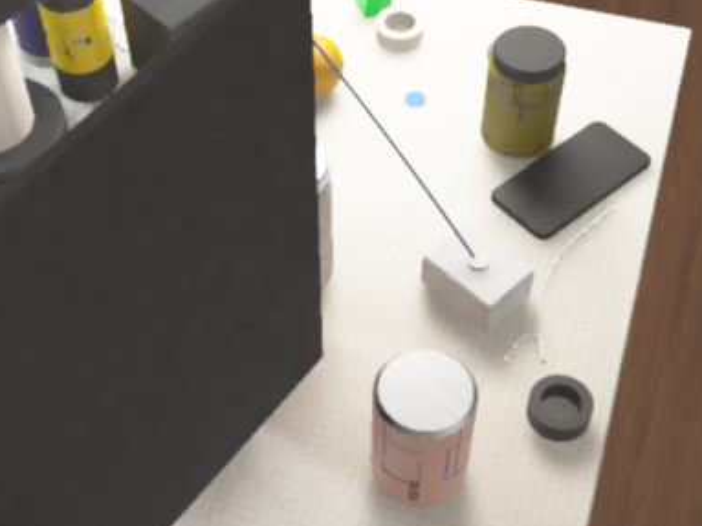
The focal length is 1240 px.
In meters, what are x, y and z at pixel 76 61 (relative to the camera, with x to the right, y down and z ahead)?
(-0.260, -0.191, 1.156)

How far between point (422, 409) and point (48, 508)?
0.962ft

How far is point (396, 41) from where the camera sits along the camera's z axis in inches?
48.41

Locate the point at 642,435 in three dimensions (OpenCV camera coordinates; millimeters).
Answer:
(472, 280, 2046)

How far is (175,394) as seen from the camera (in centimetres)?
72.8

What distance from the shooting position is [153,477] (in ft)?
2.486

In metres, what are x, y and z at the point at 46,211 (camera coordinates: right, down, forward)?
(-0.133, -0.022, 0.532)

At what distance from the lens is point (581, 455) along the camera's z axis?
0.966 m

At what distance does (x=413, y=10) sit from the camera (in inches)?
49.27

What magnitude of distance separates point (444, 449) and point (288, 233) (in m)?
0.216

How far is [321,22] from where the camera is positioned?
126.9 centimetres

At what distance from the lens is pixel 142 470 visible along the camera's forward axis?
0.740 metres

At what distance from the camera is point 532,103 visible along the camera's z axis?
3.576 feet

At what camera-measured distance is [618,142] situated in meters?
1.155
